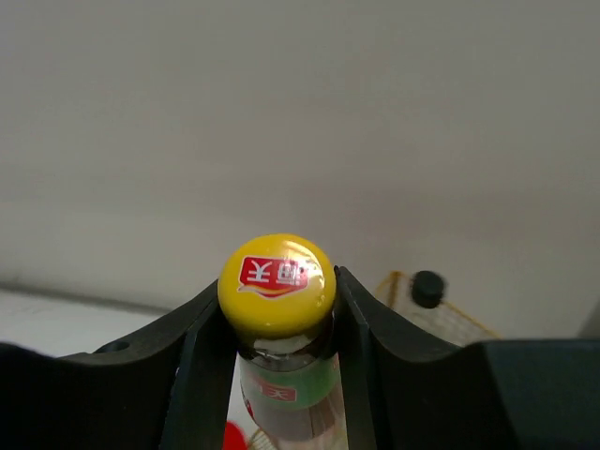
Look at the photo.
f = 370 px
the depth at the surface at x=242, y=148?
approximately 48.5 cm
Of the surface at x=148, y=382 and the surface at x=94, y=321, which is a longer way from the camera?
the surface at x=94, y=321
Checking: how far is the surface at x=94, y=321 from the surface at x=546, y=212?
approximately 74.9 cm
Please identify which of the surface at x=473, y=412 and the surface at x=131, y=188 is nearest the camera.
the surface at x=473, y=412
Which of the surface at x=161, y=414 and the surface at x=546, y=212 is at the front, depth-wise?
the surface at x=161, y=414
Measure how far the surface at x=473, y=412 and the surface at x=161, y=414 are from each other.
approximately 5.2 cm
Length of the straight line joining the surface at x=242, y=148 and the surface at x=131, y=188?
approximately 20.8 cm
